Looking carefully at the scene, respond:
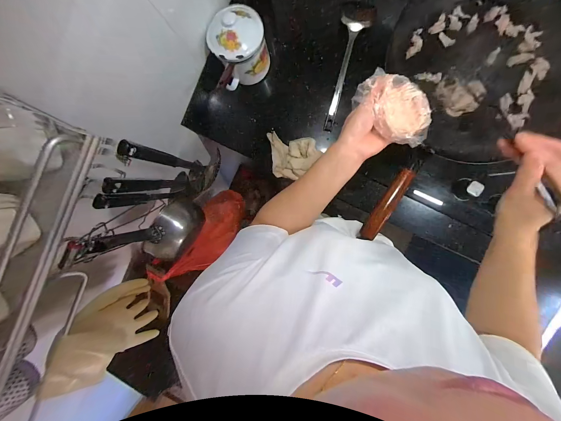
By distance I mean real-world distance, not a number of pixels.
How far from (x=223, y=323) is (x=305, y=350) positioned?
2.88 inches

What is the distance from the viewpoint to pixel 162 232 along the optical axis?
46.9 cm

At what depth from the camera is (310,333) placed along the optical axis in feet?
0.677

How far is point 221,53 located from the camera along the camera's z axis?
1.647ft

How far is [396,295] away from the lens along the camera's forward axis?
0.280 meters

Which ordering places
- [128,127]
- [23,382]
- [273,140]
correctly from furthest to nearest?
1. [273,140]
2. [128,127]
3. [23,382]

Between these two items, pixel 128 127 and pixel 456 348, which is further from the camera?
pixel 128 127

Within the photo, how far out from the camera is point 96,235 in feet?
1.128

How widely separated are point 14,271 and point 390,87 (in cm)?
50.7

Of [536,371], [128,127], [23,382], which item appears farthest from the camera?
[128,127]

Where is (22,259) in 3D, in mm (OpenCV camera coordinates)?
(-269, 51, 247)

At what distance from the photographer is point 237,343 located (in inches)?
7.74

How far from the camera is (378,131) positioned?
35.5 cm

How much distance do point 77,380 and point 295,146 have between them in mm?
628

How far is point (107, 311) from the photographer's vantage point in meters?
0.450

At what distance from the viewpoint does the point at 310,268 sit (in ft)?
0.888

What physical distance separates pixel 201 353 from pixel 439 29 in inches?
26.34

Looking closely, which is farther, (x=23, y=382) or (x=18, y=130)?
(x=23, y=382)

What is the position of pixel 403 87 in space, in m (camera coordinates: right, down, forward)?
(0.180, -0.181, 0.347)

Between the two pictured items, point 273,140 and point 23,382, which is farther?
point 273,140

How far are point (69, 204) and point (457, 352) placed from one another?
0.430m

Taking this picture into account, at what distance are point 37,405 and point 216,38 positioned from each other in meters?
0.729

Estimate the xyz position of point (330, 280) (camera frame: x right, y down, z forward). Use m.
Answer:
(0.055, 0.077, 0.262)
